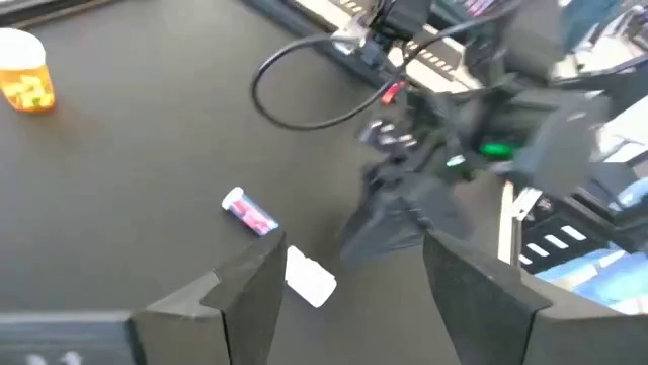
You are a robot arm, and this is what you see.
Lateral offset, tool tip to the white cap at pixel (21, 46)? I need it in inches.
11.7 inches to the left
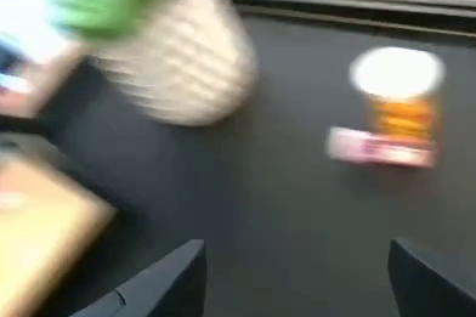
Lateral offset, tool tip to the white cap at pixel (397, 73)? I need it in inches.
3.3 inches to the right
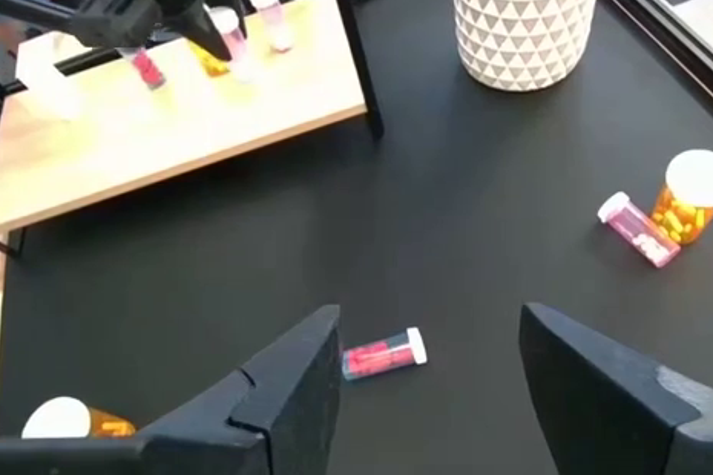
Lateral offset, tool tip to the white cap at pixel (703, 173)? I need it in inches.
8.1 inches to the right
